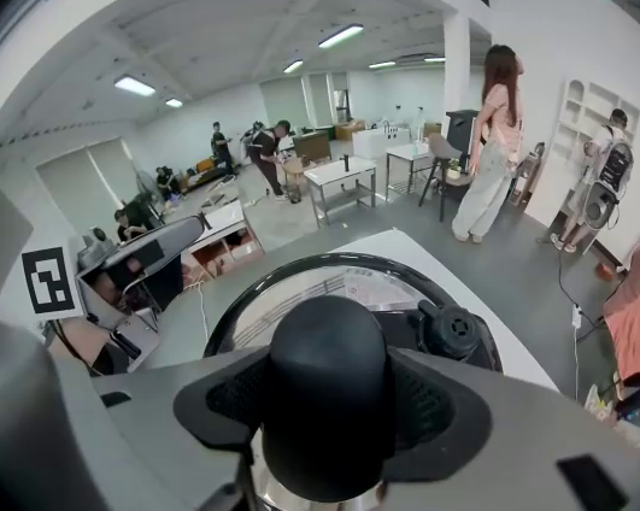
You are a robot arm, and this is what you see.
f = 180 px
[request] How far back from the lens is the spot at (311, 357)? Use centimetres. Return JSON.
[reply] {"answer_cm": 8.5}
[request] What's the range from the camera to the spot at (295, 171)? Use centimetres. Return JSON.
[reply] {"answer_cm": 309.0}
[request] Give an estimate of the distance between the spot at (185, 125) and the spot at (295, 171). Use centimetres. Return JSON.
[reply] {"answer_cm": 502.1}
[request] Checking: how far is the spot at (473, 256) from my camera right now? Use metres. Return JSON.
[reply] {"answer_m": 1.334}
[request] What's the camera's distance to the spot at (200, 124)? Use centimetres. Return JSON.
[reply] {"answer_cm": 472.3}
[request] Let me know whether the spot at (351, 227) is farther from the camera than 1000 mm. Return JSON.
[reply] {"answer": true}
